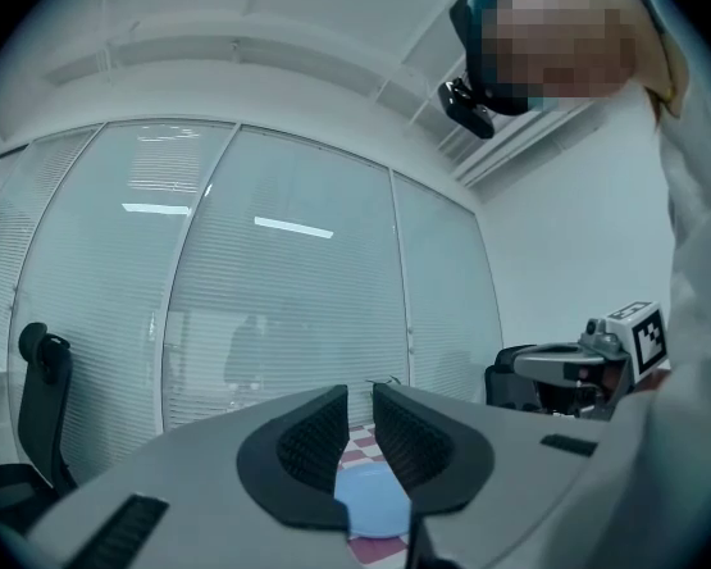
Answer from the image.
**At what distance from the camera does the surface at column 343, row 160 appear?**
117.5 cm

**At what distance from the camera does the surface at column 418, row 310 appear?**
106.2 cm

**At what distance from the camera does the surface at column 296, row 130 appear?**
108.0 cm

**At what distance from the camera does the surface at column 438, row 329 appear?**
109.4 cm

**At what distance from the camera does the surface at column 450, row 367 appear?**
106.0 cm

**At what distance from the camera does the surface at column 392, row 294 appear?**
102.2 cm

